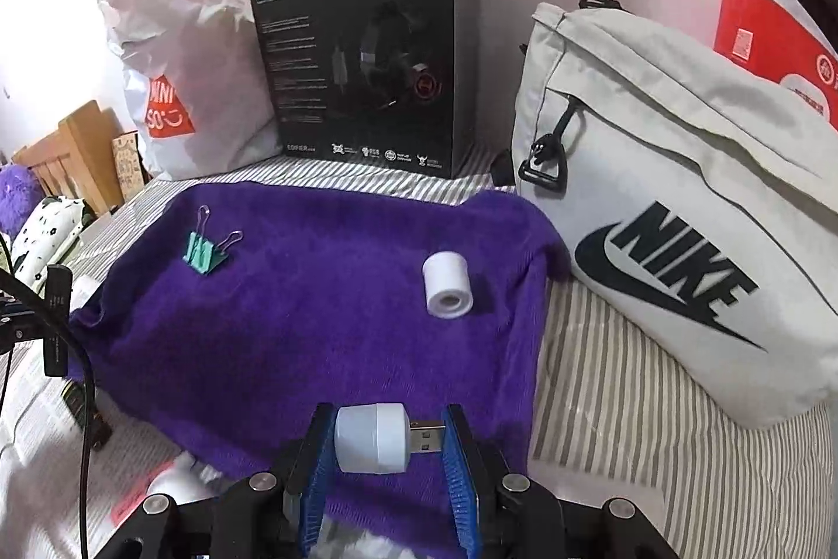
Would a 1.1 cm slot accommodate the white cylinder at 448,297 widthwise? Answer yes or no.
no
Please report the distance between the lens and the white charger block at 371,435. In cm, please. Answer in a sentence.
In camera coordinates, the white charger block at 371,435 has a depth of 10.5 cm.
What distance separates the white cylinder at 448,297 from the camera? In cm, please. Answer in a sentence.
Along the camera's viewing axis, the white cylinder at 448,297 is 21.9 cm out.
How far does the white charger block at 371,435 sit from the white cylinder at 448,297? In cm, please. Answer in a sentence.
The vector from the white cylinder at 448,297 to the white charger block at 371,435 has a length of 13.2 cm.
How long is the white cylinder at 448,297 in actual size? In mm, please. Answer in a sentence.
The real-world length of the white cylinder at 448,297 comes to approximately 42 mm.
